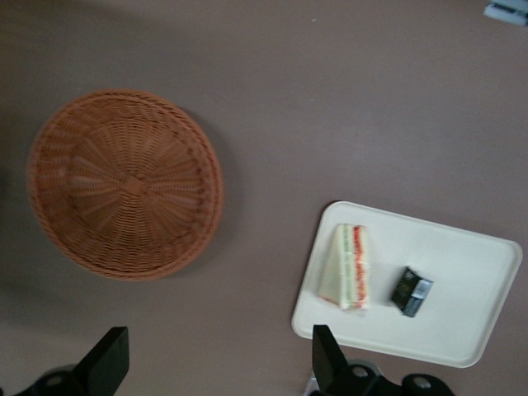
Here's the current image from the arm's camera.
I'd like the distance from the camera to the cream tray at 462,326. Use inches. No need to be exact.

24

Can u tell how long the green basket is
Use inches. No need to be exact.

Green basket not visible.

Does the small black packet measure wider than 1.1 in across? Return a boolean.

True

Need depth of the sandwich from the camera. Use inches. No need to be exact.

22

